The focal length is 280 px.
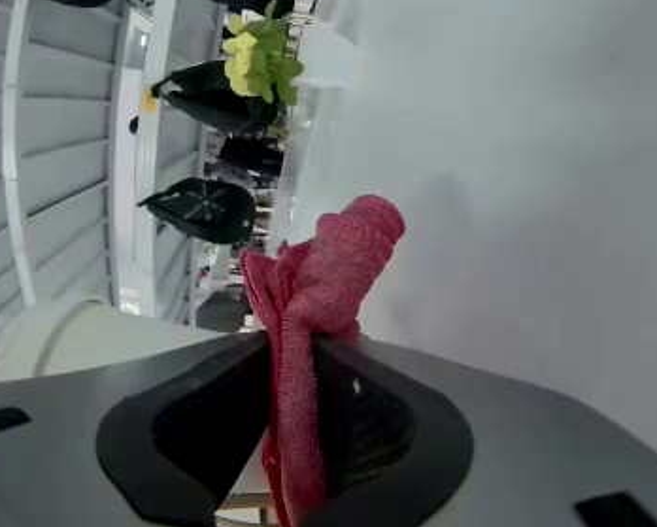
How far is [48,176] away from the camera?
635 millimetres

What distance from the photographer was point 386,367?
8.8cm

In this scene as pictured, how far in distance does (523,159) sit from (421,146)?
2.92 inches

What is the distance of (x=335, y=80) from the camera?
279 mm

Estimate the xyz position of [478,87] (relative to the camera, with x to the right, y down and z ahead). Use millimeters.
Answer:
(71, -75, 108)

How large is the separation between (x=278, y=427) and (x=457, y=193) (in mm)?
125

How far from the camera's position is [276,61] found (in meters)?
0.25

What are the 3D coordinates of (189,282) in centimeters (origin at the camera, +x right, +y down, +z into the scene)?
(-69.1, 11.7, 135.8)

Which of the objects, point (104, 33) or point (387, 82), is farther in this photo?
point (104, 33)

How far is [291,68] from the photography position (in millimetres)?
254

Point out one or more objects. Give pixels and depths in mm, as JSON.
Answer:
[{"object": "cloth", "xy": [314, 301], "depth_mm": 106}]

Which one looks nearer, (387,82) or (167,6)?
(387,82)

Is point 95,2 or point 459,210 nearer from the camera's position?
point 459,210

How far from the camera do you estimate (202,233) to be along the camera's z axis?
604 millimetres

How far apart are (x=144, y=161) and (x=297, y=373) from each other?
0.65 meters

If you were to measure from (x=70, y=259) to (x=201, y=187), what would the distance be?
824 millimetres

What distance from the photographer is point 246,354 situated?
0.306ft

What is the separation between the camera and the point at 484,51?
100 mm
